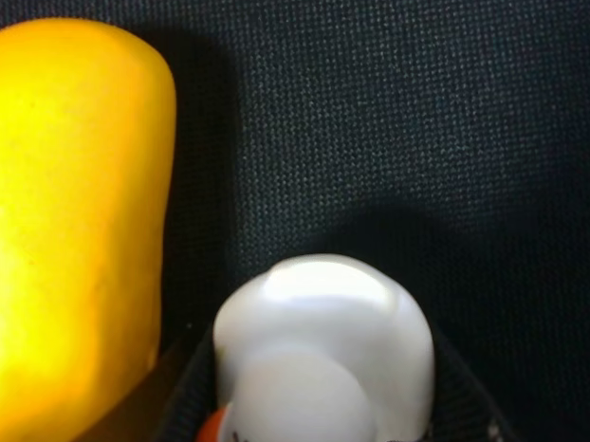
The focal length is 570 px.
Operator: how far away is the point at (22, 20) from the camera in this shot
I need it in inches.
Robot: 6.3 in
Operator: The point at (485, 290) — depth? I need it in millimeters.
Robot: 147 mm
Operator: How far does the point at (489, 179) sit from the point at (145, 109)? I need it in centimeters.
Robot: 8.7 cm
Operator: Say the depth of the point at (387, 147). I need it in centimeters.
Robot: 15.2 cm
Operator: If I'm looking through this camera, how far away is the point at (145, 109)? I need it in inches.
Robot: 4.9 in
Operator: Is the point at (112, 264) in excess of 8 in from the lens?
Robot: No
